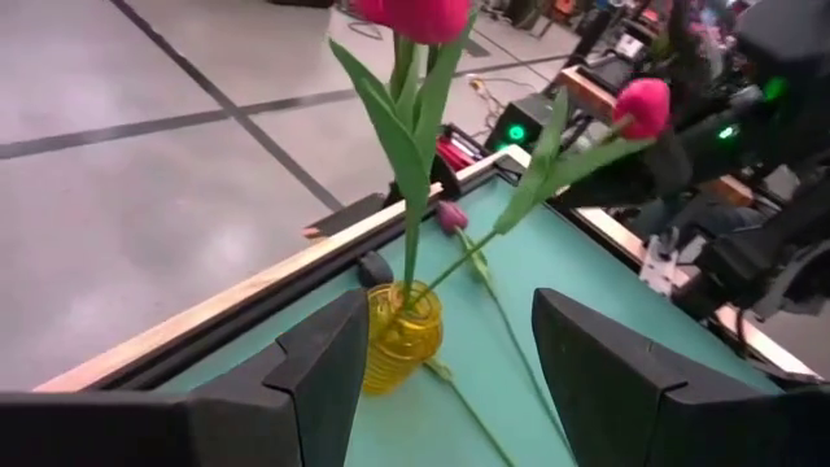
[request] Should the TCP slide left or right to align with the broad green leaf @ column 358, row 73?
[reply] Left, judging by the image.
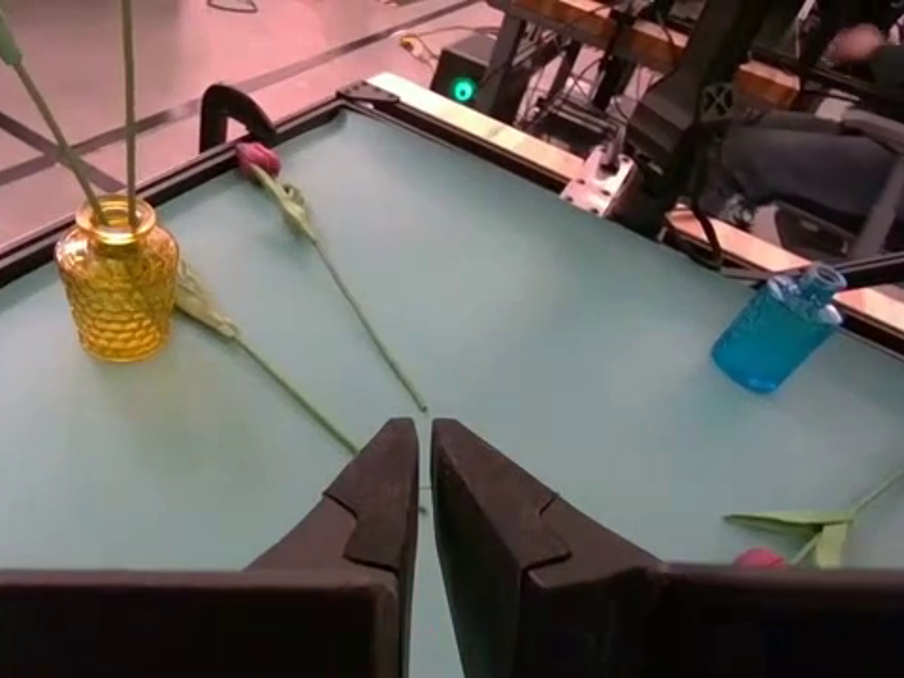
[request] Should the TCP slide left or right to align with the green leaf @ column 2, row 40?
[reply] Left, judging by the image.
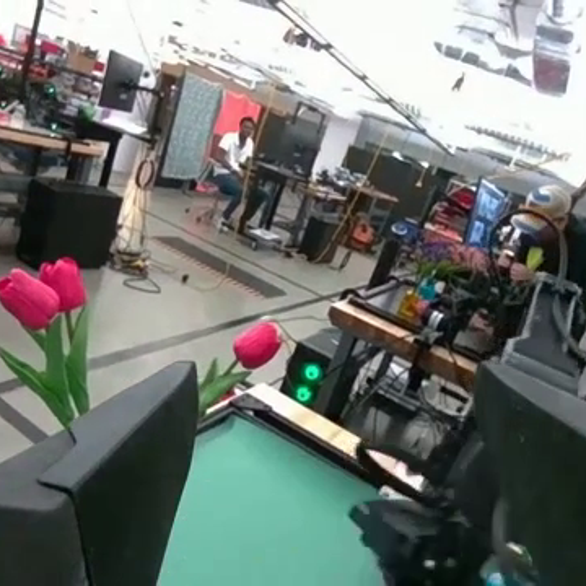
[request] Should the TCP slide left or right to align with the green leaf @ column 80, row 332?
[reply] Left, judging by the image.
